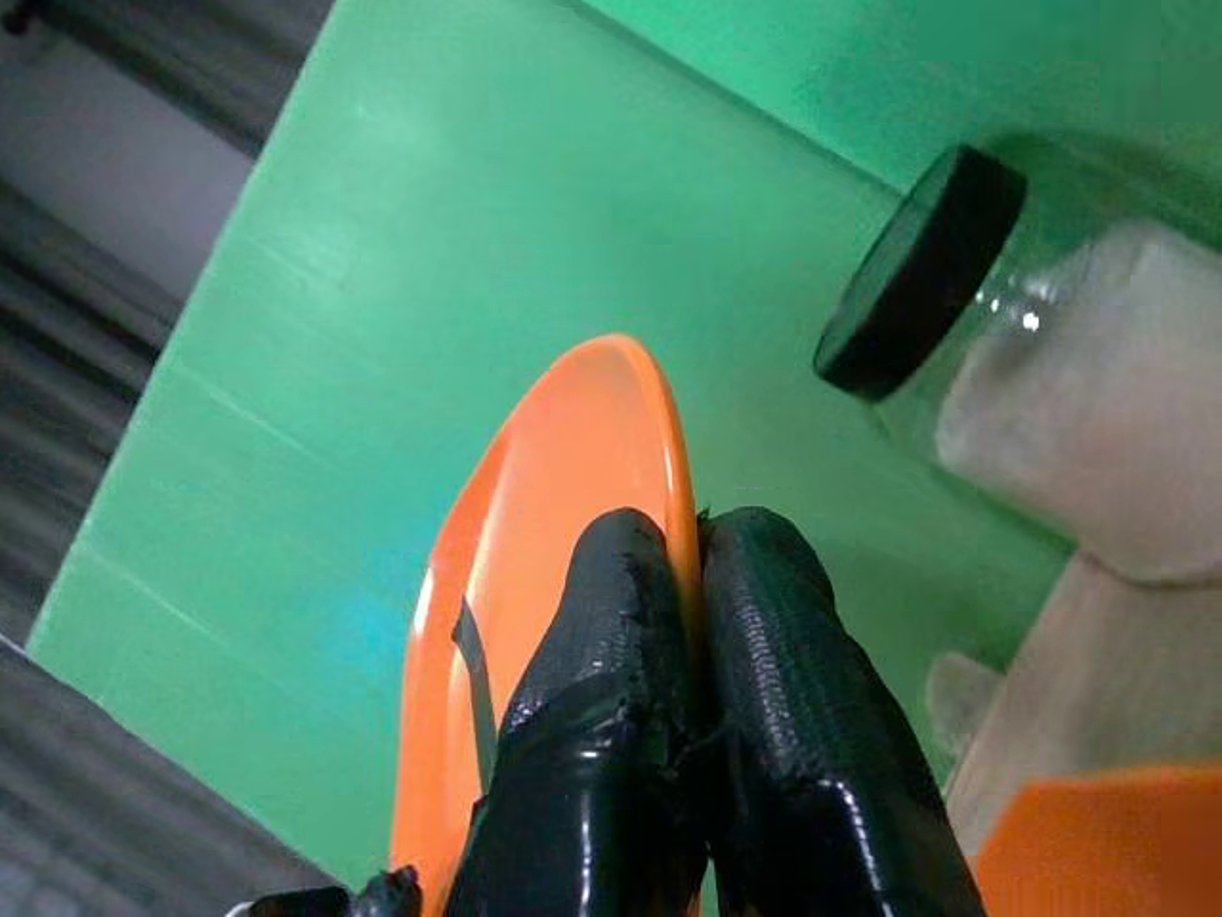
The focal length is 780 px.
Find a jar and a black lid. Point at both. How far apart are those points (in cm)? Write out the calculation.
Jar: pixel (1024, 325), depth ≈ 25.2 cm
Black lid: pixel (919, 277), depth ≈ 24.8 cm
Difference across the image ≈ 3.9 cm
Depth difference = 25.2 − 24.8 = 0.4 cm
Straight-line distance = √(difference across the image² + depth difference²) = √(3.9² + 0.4²) = 3.9 cm
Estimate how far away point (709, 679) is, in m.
0.07
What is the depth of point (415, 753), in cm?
26.1
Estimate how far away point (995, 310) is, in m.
0.25
